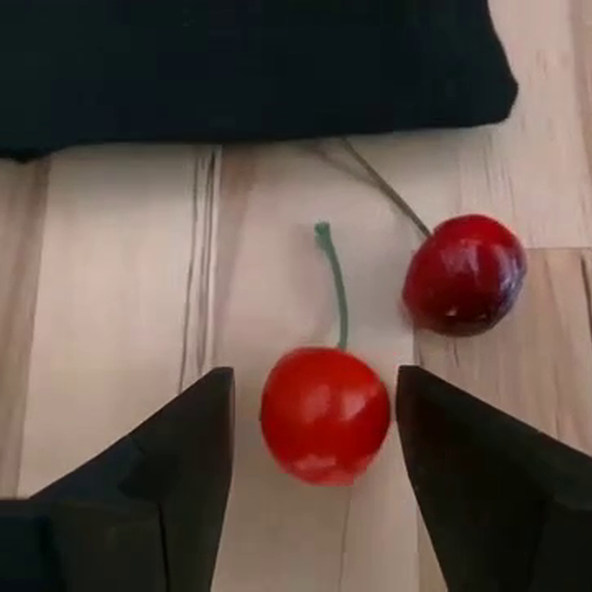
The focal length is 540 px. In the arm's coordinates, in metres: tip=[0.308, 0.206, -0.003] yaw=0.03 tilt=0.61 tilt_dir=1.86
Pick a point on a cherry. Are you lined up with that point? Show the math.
Cherry: at (323, 410)
Where the gripper would land, going straight down: (323, 389)
Gap right in the picture: about 0.001 m
Gap up in the picture: about -0.005 m
Picture right, in the arm's axes = (cos(yaw), sin(yaw)) = (cos(0.03), sin(0.03)) = (1.000, 0.030)
Picture up, in the arm's axes = (-sin(yaw), cos(yaw)) = (-0.030, 1.000)
Move = gap right * picture right + gap up * picture up = 0.001 * (1.000, 0.030) + (-0.005) * (-0.030, 1.000) = (0.001, -0.005) m
New position = tip + move = (0.308, 0.206) + (0.001, -0.005) = (0.309, 0.201) m
Length of the move = sqrt(0.001^2 + (-0.005)^2) = 0.005 m
Lined up (within 0.02 m)? 0.005 < 0.02, so yes
